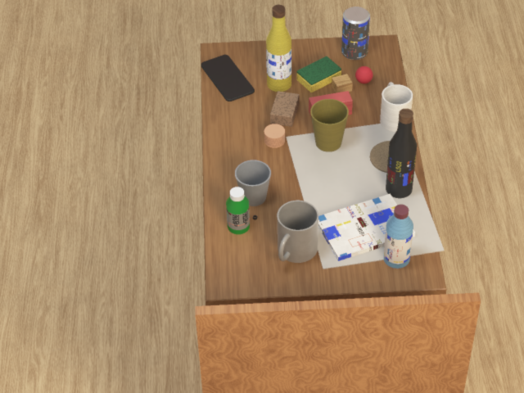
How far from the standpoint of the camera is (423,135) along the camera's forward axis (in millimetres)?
3880

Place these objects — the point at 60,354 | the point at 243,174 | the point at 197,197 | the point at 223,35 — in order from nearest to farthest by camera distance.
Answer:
the point at 243,174 → the point at 60,354 → the point at 197,197 → the point at 223,35

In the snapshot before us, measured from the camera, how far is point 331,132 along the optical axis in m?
2.737

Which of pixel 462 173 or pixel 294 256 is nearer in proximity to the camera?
pixel 294 256

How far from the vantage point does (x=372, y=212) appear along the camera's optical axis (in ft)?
8.688

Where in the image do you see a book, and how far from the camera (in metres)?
(358, 227), 2.620 metres

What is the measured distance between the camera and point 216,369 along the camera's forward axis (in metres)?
2.332

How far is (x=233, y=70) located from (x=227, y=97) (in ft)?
0.326

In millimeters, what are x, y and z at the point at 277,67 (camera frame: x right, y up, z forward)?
(38, 307, 2886)

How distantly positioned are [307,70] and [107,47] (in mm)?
1426

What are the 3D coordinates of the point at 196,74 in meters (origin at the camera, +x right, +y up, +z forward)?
(-0.223, 0.412, 4.099)

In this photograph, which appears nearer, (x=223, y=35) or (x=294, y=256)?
(x=294, y=256)

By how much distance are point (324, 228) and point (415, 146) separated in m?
0.264

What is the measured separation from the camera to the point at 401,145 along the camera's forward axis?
2583mm

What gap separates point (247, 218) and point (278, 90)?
455mm

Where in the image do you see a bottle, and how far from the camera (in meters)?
(401,157), 2.599 meters

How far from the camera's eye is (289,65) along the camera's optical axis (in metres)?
2.899

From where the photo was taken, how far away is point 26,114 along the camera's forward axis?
3981mm

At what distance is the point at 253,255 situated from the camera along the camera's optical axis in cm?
259.1
